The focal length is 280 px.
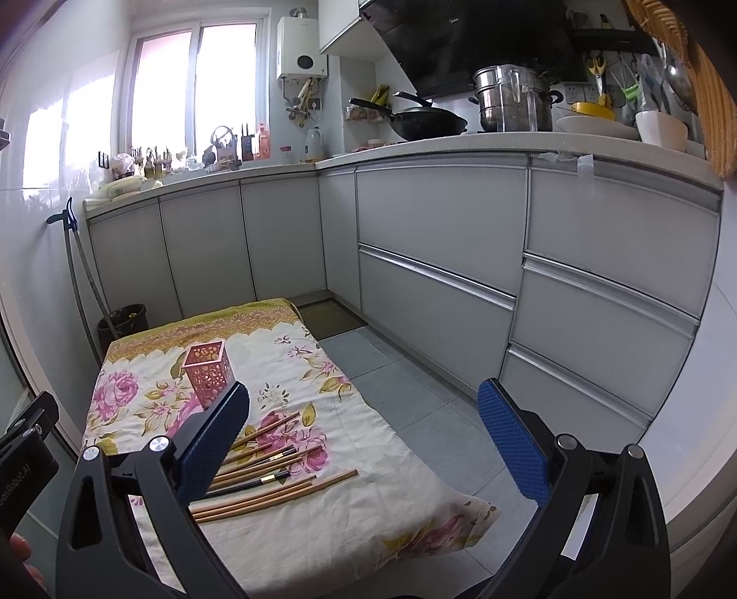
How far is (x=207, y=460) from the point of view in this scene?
72 mm

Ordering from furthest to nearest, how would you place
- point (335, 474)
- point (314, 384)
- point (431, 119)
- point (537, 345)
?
point (431, 119)
point (537, 345)
point (314, 384)
point (335, 474)

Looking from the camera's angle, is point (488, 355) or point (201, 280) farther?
point (201, 280)

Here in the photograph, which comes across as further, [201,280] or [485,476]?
[201,280]

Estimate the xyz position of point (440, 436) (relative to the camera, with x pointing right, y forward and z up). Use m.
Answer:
(0.224, 0.741, -0.380)

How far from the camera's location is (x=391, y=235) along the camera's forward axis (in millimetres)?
960

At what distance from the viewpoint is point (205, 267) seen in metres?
1.21

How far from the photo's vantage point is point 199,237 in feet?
3.75

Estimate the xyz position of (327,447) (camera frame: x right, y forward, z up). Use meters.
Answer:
(-0.053, 0.380, -0.209)

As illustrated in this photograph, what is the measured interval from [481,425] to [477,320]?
329 millimetres

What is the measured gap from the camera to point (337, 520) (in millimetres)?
267

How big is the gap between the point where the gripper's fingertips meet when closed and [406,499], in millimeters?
266

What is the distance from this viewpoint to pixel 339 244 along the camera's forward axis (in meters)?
1.32

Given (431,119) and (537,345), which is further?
(431,119)

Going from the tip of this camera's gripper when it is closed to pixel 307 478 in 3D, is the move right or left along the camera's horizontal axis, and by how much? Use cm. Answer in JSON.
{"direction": "left", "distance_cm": 7.6}

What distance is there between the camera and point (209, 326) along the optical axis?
0.73 metres

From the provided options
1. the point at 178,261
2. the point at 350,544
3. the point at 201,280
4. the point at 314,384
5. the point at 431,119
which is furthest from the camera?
the point at 201,280

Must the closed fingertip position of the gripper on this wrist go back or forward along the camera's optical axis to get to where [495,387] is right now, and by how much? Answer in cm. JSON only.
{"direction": "back", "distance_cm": 3.0}

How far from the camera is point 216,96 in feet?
4.54

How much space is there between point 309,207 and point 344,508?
1357mm

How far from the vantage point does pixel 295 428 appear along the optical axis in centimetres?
41.7

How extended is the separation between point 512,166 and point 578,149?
175mm

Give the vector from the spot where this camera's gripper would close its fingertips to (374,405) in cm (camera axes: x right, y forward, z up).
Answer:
(3.4, 75.4, -28.8)

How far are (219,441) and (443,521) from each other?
0.34m

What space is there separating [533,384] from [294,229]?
125.1cm

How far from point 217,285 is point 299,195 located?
609 millimetres

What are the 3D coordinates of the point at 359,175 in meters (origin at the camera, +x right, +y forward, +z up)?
(-0.015, 1.025, 0.504)
